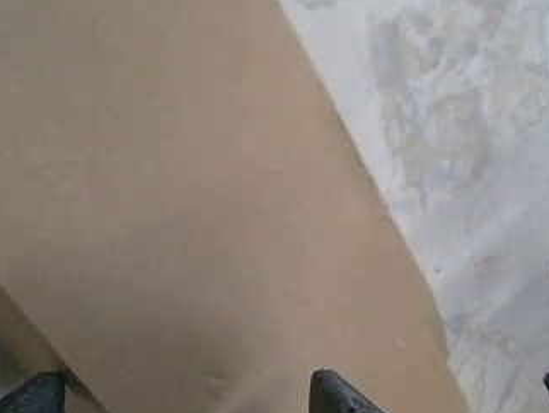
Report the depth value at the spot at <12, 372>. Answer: about 17.2 cm
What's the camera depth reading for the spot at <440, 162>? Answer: about 30.2 cm
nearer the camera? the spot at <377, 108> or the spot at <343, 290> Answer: the spot at <343, 290>
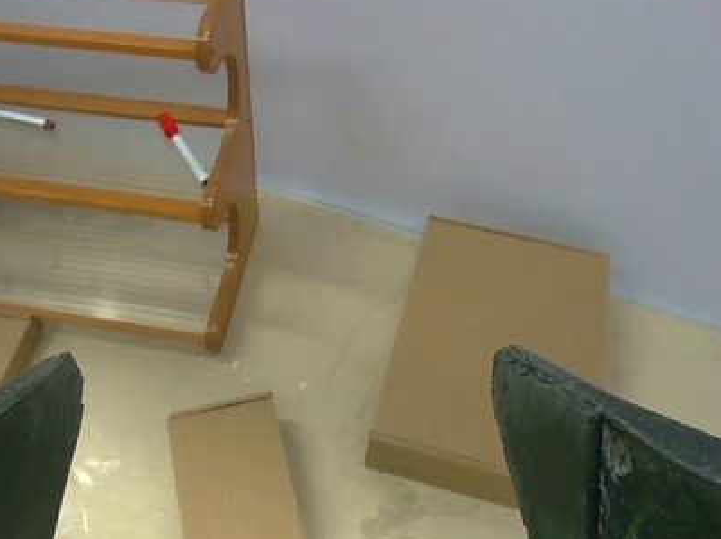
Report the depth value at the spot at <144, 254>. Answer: about 76.7 cm
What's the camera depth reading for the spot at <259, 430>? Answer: about 59.0 cm
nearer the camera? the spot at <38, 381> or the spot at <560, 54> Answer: the spot at <38, 381>
